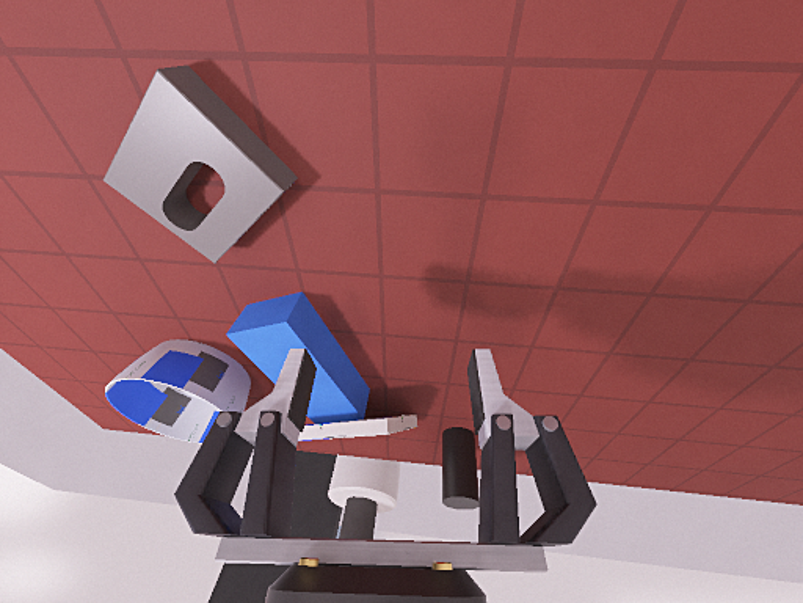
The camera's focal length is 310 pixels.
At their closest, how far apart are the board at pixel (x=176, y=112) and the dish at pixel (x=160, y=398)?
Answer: 10 cm
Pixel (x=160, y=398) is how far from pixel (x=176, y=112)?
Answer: 25 cm
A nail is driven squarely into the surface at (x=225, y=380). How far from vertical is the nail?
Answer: 80 degrees
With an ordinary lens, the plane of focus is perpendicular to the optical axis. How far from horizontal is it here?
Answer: 41 degrees
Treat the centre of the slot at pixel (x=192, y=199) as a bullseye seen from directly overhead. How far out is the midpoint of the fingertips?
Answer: 11 cm
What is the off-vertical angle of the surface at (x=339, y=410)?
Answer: 90 degrees
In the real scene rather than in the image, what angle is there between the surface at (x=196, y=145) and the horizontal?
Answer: 0 degrees
